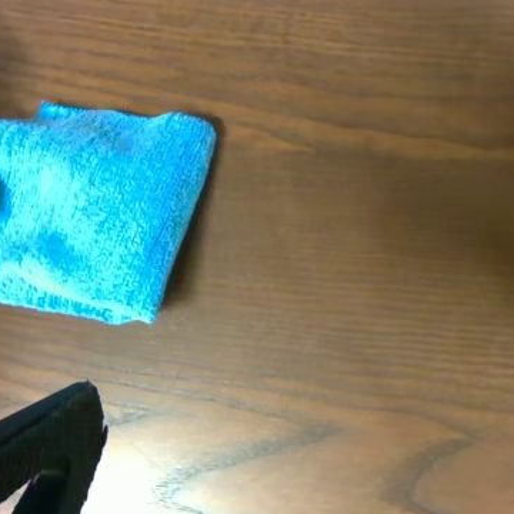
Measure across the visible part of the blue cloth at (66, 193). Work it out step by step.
True size ≈ 13.2 cm
Edges: (57, 311), (74, 109)
Size in the image = √((74 - 57)² + (311 - 109)²) = 203 px
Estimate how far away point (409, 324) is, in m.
0.296
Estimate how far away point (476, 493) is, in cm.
27.6
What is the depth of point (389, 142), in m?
0.323
